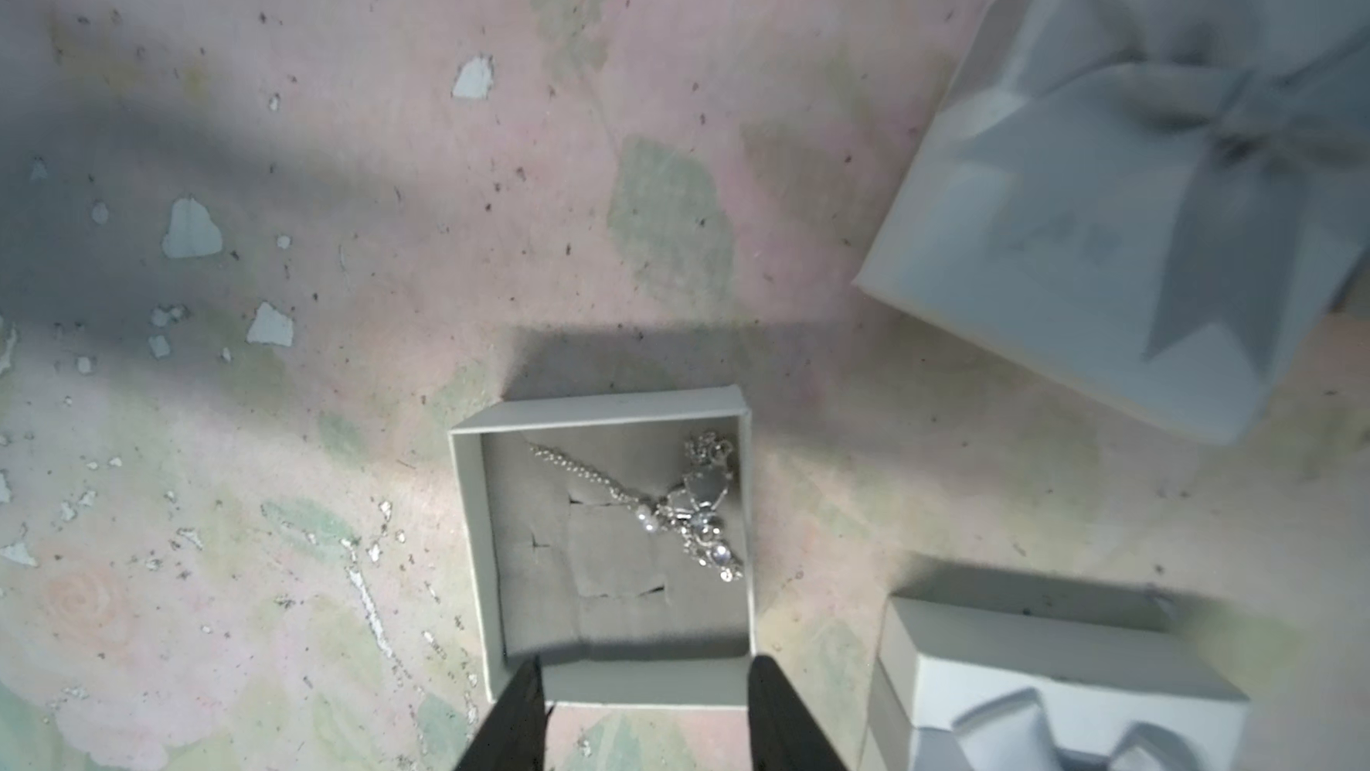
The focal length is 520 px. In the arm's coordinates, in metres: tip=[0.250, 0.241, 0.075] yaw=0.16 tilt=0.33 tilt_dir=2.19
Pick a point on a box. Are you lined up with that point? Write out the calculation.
Box: pixel (594, 595)
Going straight down, the gripper lands at: (668, 534)
Gap right in the image ≈ -0.021 m
Gap up in the image ≈ -0.020 m
Image right, in the arm's axes = (cos(yaw), sin(yaw)) = (cos(0.16), sin(0.16)) = (0.987, 0.159)
Image up, in the arm's axes = (-sin(yaw), cos(yaw)) = (-0.159, 0.987)
Move = gap right × image right + gap up × image up = -0.021 × (0.987, 0.159) + (-0.020) × (-0.159, 0.987) = (-0.018, -0.023) m
Target = tip + move = (0.250, 0.241) + (-0.018, -0.023) = (0.232, 0.218) m
Length of the move = √((-0.018)² + (-0.023)²) = 0.029 m
Lined up (within 0.02 m)? 0.029 ≥ 0.02, so no
